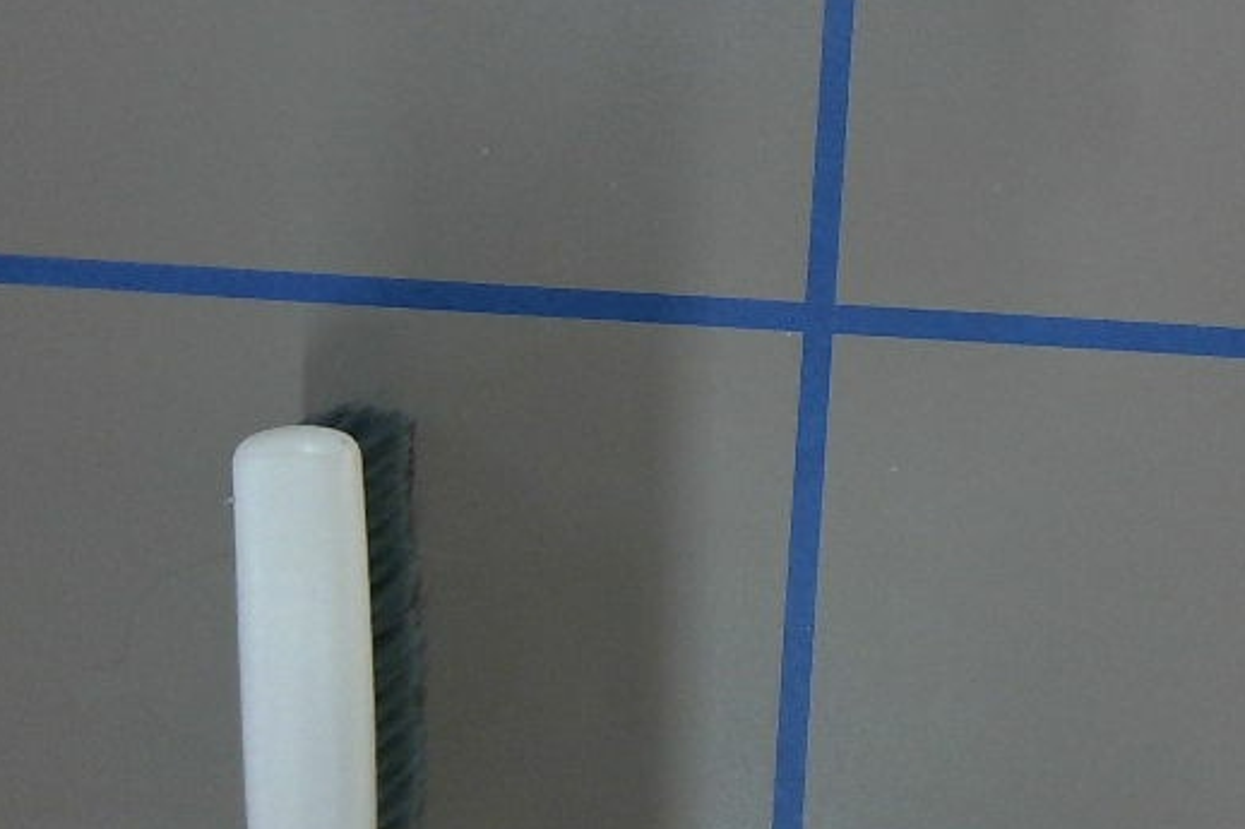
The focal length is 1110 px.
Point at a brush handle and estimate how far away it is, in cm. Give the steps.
Position in the image: (299, 481)
Edges: (239, 644), (371, 638)
Size in pixels = sqrt((371 - 239)^2 + (644 - 638)^2) = 132 px
Physical size ≈ 3.8 cm
Depth = focal length * physical size / size in pixels = 1110 * 3.8 / 132 = 32.0 cm
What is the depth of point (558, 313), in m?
0.37
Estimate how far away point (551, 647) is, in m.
0.37
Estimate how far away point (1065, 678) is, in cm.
36.5
